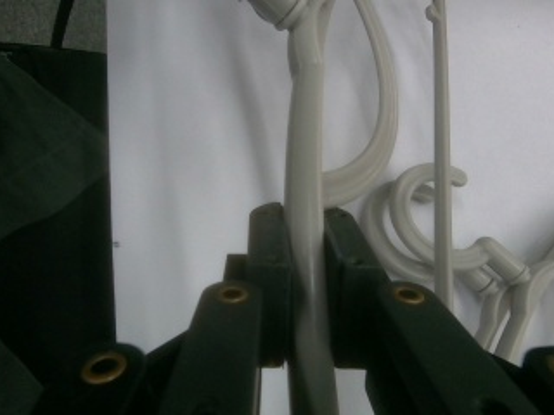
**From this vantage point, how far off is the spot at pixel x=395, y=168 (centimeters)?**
24.2

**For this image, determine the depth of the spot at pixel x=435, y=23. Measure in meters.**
0.301

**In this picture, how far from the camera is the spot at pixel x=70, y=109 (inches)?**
11.3

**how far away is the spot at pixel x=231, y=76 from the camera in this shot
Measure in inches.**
9.2

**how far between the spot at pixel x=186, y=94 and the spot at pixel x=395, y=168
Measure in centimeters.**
13.8

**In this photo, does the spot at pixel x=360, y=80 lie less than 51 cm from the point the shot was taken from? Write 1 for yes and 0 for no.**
1

